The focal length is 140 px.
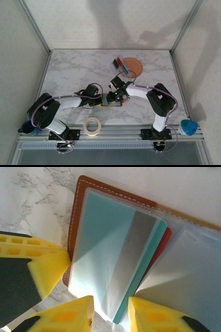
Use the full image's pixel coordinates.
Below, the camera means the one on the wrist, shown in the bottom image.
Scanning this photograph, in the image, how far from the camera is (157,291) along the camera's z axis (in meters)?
0.083

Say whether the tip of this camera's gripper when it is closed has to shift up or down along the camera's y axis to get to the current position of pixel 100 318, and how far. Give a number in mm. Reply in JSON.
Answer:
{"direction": "down", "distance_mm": 30}

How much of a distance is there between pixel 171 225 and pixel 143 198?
2.3 centimetres

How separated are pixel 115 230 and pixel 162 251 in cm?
3.1

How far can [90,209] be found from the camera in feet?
0.314

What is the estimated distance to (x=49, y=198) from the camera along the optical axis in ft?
0.402

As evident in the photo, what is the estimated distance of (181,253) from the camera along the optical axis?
0.240 feet

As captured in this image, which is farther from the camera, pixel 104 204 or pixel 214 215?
pixel 104 204

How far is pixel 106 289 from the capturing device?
0.103m

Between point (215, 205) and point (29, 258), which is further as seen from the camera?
point (29, 258)

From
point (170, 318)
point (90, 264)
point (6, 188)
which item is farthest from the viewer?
point (6, 188)

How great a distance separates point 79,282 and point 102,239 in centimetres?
5.3

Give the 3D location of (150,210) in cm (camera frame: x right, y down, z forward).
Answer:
(2.3, -2.3, 7.8)

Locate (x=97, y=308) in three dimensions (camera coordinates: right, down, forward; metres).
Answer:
(-0.011, 0.050, 0.116)

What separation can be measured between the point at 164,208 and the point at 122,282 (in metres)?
0.053

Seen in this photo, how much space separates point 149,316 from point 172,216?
0.055 meters

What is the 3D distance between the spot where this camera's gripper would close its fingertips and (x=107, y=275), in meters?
0.019

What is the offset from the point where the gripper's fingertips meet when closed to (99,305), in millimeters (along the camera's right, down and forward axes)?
(-10, 11, 20)

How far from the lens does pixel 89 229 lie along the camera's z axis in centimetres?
10.0

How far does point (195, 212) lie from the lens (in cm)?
6.9

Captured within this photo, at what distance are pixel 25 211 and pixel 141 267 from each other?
5.58 inches

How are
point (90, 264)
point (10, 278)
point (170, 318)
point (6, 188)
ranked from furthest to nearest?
point (6, 188) > point (90, 264) > point (10, 278) > point (170, 318)

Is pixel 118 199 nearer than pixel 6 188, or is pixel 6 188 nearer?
pixel 118 199

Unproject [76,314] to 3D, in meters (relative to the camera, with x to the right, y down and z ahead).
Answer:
(-0.017, 0.032, 0.067)

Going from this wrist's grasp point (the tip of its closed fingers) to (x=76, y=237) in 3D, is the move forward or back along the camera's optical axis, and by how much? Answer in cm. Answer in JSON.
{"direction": "forward", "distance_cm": 1.9}

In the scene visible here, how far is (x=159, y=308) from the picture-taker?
7.1 centimetres

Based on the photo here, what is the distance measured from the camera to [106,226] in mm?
89
